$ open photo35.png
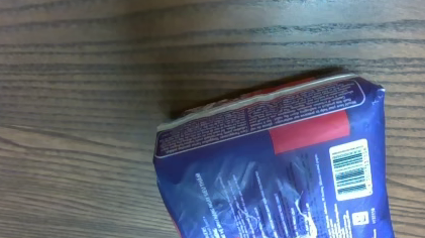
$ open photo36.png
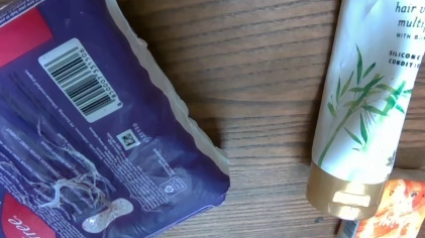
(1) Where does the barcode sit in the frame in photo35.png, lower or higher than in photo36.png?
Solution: lower
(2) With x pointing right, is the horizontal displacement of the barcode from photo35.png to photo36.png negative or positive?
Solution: negative
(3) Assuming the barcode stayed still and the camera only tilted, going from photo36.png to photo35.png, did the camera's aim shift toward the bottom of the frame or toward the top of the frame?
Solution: toward the top of the frame
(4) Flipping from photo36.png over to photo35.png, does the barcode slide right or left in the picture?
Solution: right
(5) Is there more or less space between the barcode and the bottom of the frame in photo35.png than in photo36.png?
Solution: less
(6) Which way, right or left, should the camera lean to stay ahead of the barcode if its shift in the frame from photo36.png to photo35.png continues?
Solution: right
